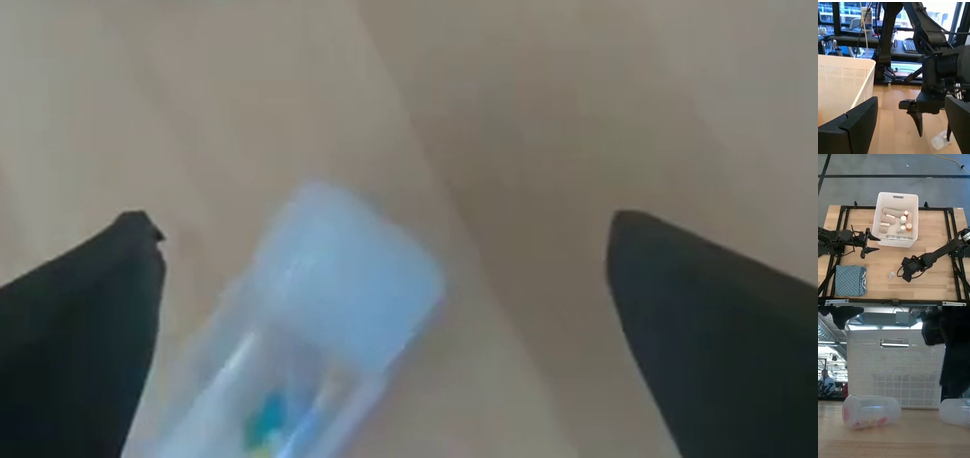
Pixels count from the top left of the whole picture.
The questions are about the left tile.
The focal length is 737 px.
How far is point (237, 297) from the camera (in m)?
0.130
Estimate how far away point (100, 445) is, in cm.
8.0
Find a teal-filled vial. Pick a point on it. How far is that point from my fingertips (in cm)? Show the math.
Where the fingertips would meet: at (407, 251), depth ≈ 10.9 cm
Teal-filled vial: at (290, 356), depth ≈ 12.4 cm
Ahead = object depth - fingertip depth = 12.4 - 10.9 = 1.5 cm
Right of the fingertips ≈ -1.8 cm
Down from the fingertips ≈ 2.0 cm
Distance = √(ahead² + right² + down²) = √(1.5² + (-1.8)² + 2.0²) = 3.1 cm
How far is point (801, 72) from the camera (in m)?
0.123
